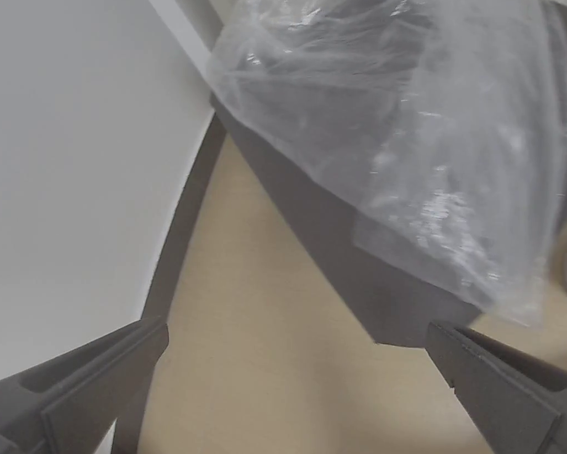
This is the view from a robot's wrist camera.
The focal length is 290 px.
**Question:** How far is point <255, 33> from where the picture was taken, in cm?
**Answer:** 24.9 centimetres

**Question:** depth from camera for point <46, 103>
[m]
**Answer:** 0.419 metres

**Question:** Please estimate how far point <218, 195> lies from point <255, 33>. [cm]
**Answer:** 62.9 centimetres

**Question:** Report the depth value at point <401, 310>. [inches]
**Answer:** 6.0 inches

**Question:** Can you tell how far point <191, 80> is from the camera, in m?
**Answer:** 0.776 metres

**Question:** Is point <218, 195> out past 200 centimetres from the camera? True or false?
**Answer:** False

